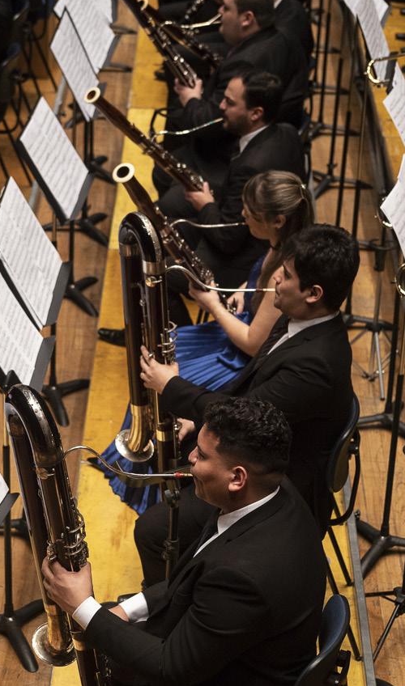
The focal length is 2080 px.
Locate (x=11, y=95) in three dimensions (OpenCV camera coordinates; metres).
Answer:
(-0.86, -1.11, 9.35)

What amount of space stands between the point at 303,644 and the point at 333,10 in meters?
11.0

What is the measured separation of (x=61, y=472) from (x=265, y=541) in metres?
0.52

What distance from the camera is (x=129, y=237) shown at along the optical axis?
5.46 metres

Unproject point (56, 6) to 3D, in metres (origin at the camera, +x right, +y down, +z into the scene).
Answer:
(-0.60, -1.37, 8.48)

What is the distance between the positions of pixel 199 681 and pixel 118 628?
11.8 inches

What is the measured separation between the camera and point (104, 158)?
11.0 meters

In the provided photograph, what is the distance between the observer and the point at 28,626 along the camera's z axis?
19.7 ft

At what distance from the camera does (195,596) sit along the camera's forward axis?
3.83 metres

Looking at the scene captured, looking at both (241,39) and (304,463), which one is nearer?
(304,463)

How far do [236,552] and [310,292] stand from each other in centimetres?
143

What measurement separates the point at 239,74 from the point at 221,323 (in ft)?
4.90

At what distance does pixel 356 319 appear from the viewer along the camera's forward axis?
861cm

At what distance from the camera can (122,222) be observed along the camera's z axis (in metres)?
5.55

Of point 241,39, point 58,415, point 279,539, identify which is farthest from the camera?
point 241,39

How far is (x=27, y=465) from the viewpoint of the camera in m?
4.19

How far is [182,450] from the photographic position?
19.7ft

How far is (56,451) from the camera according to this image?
4096mm

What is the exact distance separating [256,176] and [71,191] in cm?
104

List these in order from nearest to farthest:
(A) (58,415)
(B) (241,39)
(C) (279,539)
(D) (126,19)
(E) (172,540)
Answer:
(C) (279,539)
(E) (172,540)
(A) (58,415)
(B) (241,39)
(D) (126,19)

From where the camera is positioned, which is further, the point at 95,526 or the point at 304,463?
the point at 95,526

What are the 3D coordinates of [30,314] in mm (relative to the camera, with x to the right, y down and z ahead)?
(-480, -80, 5795)
